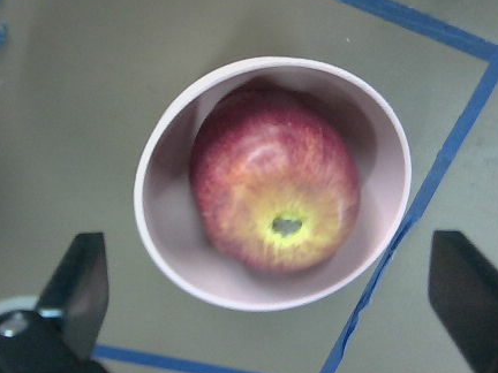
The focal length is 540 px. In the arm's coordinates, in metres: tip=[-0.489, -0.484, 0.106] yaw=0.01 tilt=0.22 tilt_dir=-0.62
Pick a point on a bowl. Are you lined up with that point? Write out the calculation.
Bowl: pixel (178, 245)
Going straight down, the gripper lands at: (234, 170)
Offset right in the image ≈ -0.022 m
Offset up in the image ≈ -0.046 m
Image right, in the arm's axes = (cos(yaw), sin(yaw)) = (cos(0.01), sin(0.01)) = (1.000, 0.010)
Image up, in the arm's axes = (-sin(yaw), cos(yaw)) = (-0.010, 1.000)
Move = offset right × image right + offset up × image up = -0.022 × (1.000, 0.010) + (-0.046) × (-0.010, 1.000) = (-0.022, -0.046) m
Target = tip + move = (-0.489, -0.484) + (-0.022, -0.046) = (-0.511, -0.530) m
Length of the move = √((-0.022)² + (-0.046)²) = 0.051 m
Lined up (within 0.02 m)? 0.051 ≥ 0.02, so no
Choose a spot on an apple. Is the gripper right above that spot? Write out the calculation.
Apple: pixel (272, 170)
Going straight down, the gripper lands at: (234, 170)
Offset right in the image ≈ 0.014 m
Offset up in the image ≈ 0.001 m
Image right, in the arm's axes = (cos(yaw), sin(yaw)) = (cos(0.01), sin(0.01)) = (1.000, 0.010)
Image up, in the arm's axes = (-sin(yaw), cos(yaw)) = (-0.010, 1.000)
Move = offset right × image right + offset up × image up = 0.014 × (1.000, 0.010) + 0.001 × (-0.010, 1.000) = (0.014, 0.001) m
Target = tip + move = (-0.489, -0.484) + (0.014, 0.001) = (-0.475, -0.483) m
Length of the move = √(0.014² + 0.001²) = 0.014 m
Lined up (within 0.02 m)? 0.014 < 0.02, so yes
